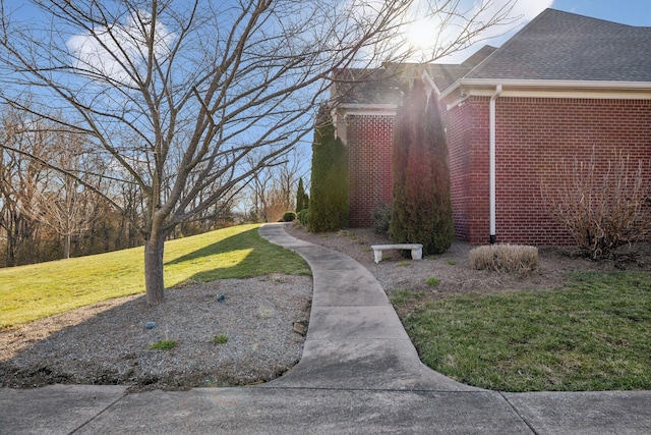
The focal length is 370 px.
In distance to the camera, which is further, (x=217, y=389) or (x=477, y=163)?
(x=477, y=163)

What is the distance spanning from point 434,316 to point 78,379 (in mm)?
3416

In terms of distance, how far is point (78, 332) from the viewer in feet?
12.7

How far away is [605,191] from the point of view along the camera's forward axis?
6051mm

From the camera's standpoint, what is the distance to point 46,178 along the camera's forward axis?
13.4m

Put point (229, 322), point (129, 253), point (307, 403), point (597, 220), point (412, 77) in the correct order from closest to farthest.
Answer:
point (307, 403)
point (229, 322)
point (597, 220)
point (412, 77)
point (129, 253)

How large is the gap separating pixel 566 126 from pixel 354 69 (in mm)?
6314

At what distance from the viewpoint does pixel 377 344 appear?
354 cm

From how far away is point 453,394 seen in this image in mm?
2605

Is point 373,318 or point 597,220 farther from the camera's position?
point 597,220

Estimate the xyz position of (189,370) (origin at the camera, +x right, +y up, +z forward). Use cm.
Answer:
(-111, -125, 305)

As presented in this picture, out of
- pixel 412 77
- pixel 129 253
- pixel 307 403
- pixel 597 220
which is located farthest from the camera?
pixel 129 253

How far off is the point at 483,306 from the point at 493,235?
13.1 ft

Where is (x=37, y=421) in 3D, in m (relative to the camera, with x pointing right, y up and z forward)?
(-1.79, -1.26, 2.32)

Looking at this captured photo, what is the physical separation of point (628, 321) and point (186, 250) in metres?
11.5

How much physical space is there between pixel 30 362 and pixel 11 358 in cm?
27

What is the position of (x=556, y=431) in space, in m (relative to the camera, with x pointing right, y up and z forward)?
(1.33, -1.23, 2.14)

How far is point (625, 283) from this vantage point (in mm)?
5117

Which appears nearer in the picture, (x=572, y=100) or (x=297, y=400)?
(x=297, y=400)

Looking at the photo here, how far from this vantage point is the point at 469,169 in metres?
8.03

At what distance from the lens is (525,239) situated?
7.97 m

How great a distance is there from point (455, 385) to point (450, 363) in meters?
0.34

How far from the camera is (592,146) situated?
26.2 ft
